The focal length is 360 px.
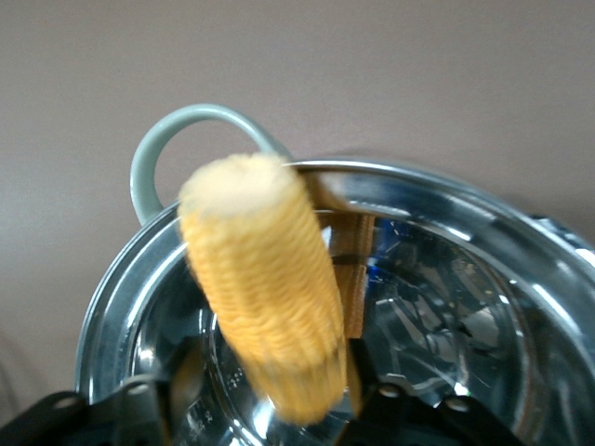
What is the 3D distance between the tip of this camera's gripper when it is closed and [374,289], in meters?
0.073

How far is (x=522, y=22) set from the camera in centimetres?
21.7

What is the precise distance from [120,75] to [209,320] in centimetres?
23.1

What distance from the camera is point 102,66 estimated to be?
30.6 centimetres

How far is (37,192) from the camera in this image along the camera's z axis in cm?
34.2

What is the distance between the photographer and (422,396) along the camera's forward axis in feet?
0.682

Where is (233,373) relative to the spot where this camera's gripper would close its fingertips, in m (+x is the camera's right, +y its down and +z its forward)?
(-0.027, 0.026, 0.042)

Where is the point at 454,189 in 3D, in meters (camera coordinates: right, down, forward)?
(0.059, -0.013, 0.136)

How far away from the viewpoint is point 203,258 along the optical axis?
0.125m

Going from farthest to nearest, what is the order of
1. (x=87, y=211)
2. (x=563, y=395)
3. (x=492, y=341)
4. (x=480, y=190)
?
(x=87, y=211)
(x=480, y=190)
(x=492, y=341)
(x=563, y=395)

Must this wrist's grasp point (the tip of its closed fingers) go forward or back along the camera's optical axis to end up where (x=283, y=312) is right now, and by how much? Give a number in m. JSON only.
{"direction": "back", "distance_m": 0.028}

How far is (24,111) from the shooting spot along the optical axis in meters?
0.335

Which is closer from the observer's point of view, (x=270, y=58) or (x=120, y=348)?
(x=120, y=348)

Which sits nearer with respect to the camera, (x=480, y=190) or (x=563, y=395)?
(x=563, y=395)

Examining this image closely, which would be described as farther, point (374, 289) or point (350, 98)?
point (350, 98)

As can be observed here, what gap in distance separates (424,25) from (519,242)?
6.59 inches

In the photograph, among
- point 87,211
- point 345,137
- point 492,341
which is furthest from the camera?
point 87,211

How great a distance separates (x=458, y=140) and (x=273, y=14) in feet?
0.523

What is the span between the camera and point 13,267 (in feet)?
1.184

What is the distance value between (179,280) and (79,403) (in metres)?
0.077

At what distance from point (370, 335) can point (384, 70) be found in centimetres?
17.4

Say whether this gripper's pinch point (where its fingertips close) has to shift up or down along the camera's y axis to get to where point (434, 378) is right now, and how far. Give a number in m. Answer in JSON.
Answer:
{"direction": "down", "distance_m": 0.029}

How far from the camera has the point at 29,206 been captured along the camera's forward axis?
1.138ft

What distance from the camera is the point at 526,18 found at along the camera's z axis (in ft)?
0.707

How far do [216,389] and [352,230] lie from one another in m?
0.121

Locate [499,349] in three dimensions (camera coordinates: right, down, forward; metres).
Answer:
(0.103, 0.064, 0.183)

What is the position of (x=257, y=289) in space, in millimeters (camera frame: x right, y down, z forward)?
(-15, 23, 129)
